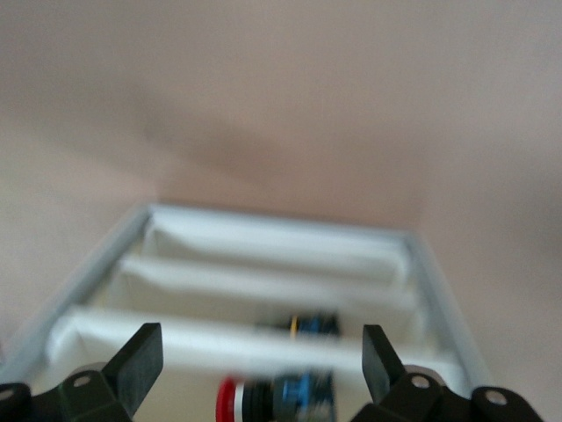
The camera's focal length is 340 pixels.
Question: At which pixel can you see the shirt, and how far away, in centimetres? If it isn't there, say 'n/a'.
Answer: n/a

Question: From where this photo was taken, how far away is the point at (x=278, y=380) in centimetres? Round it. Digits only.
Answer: 22

